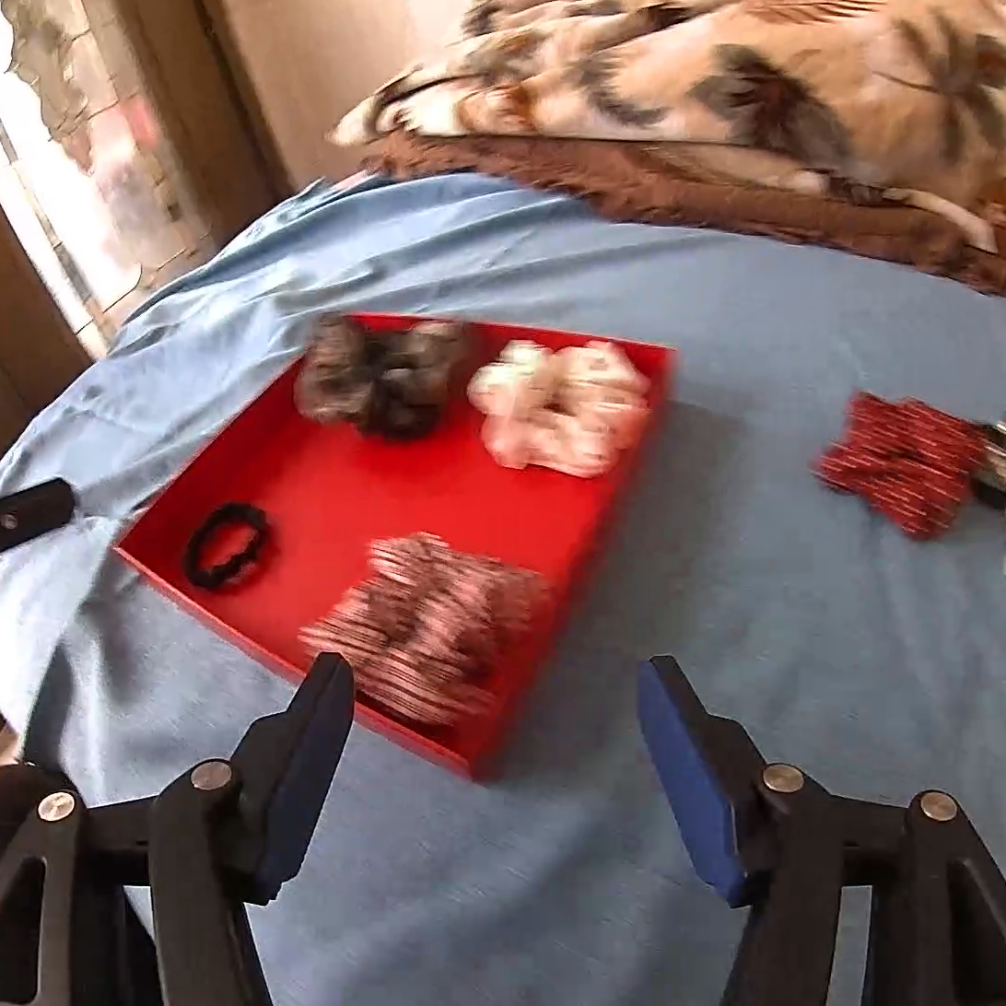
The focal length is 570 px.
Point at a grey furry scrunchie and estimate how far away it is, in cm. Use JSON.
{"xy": [366, 377], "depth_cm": 30.9}
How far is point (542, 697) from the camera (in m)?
0.212
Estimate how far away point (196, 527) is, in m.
0.308
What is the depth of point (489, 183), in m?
0.559
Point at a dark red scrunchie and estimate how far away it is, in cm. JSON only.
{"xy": [900, 464], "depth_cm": 21.8}
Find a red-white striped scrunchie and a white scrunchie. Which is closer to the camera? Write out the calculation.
Red-white striped scrunchie: at (430, 625), depth ≈ 20.4 cm
White scrunchie: at (559, 404), depth ≈ 28.6 cm
Comparison: 20.4 < 28.6
Answer: red-white striped scrunchie
